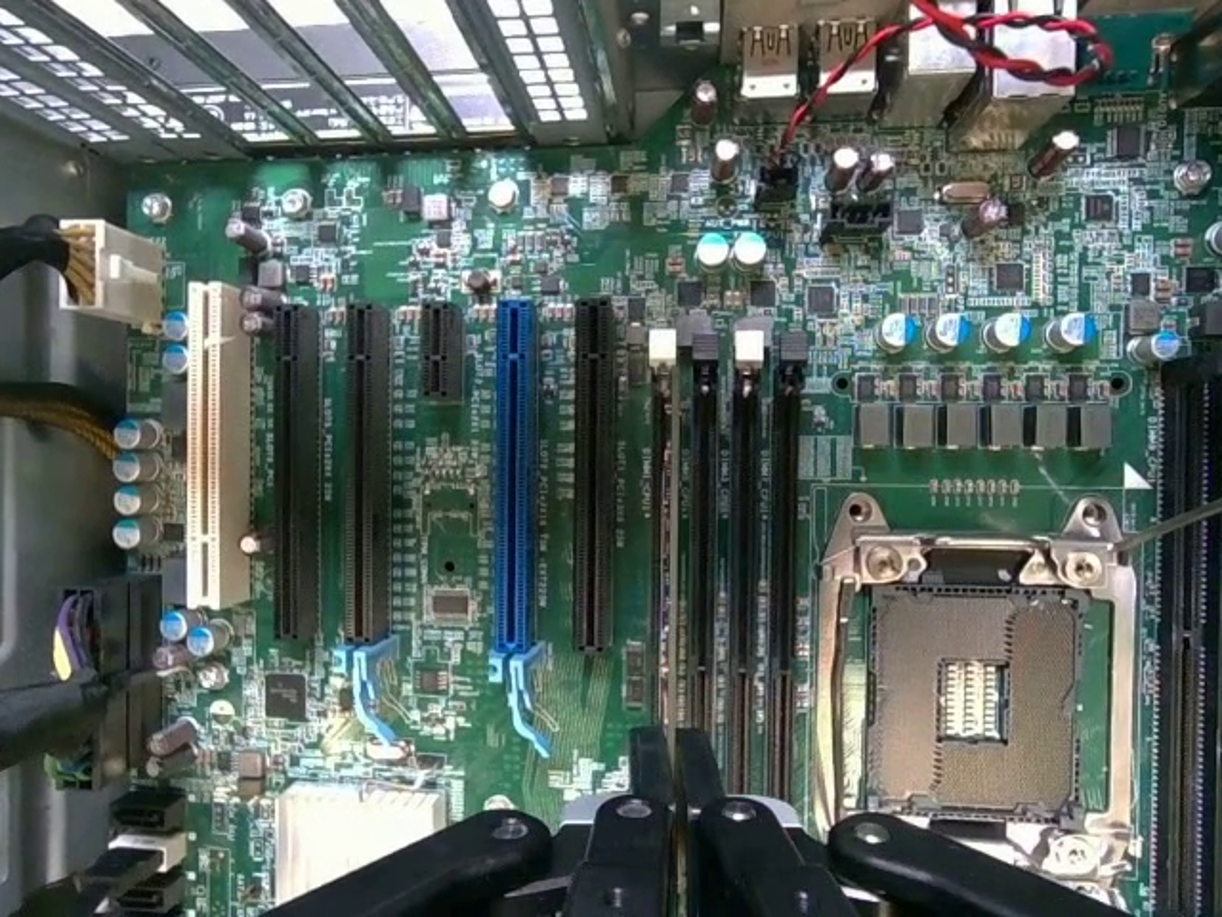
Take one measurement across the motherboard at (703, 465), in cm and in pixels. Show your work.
True size: about 27.0 cm
Opposite edges: (159, 468), (1192, 464)
Size in the image = sqrt((1192 - 159)^2 + (468 - 464)^2) = 1033 px
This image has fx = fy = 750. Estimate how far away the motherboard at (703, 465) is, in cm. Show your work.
Depth = focal length * true size / size in the image = 750 * 27.0 / 1033 = 19.6 cm
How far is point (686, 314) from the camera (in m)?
0.196
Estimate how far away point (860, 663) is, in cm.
19.1
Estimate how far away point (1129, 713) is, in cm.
18.4
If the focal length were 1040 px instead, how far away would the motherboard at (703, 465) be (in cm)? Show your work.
Depth = focal length * true size / size in the image = 1040 * 27.0 / 1033 = 27.2 cm
